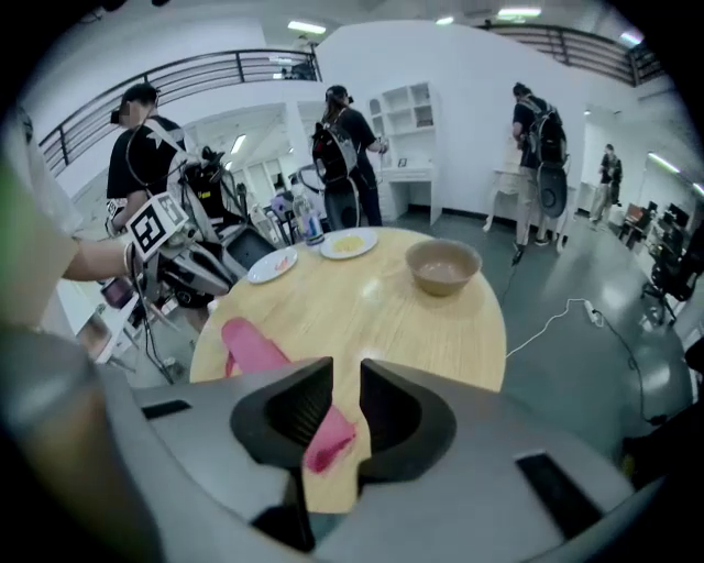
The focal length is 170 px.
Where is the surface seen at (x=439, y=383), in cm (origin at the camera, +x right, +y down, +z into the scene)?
(4.5, 5.3, 6.8)

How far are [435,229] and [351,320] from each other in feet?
7.160

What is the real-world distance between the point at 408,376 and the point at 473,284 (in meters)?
0.233

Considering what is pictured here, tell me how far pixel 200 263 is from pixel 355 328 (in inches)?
11.83

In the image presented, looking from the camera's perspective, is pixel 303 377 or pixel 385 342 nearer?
pixel 303 377

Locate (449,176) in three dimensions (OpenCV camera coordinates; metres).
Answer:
(1.394, -1.414, 1.888)

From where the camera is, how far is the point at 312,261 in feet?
1.341

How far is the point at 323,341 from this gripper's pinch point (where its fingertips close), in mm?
124

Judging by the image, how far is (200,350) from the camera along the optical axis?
9.87 inches

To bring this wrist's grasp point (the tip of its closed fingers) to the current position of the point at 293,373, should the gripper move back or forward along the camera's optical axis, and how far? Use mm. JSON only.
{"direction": "back", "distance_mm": 29}

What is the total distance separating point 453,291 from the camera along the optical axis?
0.212 m

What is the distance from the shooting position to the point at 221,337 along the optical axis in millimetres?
268

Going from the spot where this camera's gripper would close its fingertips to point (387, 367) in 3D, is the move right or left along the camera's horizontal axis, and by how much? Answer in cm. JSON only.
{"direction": "right", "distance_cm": 3.0}

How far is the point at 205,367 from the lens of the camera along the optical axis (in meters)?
0.216

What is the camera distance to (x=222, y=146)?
114.63 inches

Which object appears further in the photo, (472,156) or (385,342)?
(472,156)

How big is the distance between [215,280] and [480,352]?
0.387m

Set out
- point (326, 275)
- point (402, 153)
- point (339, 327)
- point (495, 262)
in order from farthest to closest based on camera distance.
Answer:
point (402, 153) > point (495, 262) > point (326, 275) > point (339, 327)

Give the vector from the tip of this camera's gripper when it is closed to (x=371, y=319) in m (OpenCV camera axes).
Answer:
(0.039, 0.007, 0.128)

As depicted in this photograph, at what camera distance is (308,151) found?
2.566 meters

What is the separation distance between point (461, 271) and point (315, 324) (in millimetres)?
245

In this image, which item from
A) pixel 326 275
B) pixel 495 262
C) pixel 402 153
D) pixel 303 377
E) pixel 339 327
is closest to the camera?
pixel 303 377

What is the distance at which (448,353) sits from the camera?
6.61 inches

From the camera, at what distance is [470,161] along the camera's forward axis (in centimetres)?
157.0

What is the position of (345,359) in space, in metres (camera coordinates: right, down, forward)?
(-0.004, 0.102, 0.195)

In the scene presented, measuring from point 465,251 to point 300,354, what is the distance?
29.2 centimetres

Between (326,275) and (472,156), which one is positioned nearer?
(326,275)
